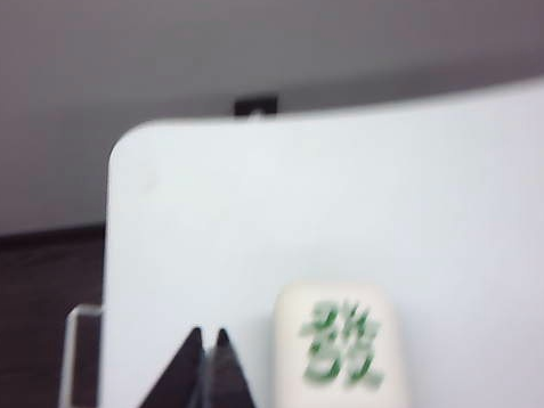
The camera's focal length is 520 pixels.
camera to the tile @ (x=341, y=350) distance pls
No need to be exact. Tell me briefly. 33 cm.
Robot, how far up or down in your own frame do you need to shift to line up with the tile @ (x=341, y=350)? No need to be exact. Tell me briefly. The tile @ (x=341, y=350) is 20 cm down.
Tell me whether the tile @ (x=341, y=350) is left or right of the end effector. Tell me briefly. Right!
